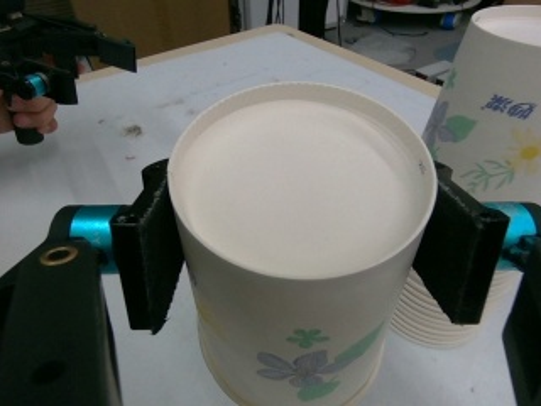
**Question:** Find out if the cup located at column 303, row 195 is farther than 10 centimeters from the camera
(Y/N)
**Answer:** N.

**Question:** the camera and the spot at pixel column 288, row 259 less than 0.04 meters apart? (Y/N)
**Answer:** N.

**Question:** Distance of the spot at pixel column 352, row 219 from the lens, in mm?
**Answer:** 81

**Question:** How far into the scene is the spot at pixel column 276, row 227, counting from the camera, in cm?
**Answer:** 8.0

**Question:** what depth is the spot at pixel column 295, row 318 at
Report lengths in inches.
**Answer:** 3.1

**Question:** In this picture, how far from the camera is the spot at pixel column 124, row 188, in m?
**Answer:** 0.344

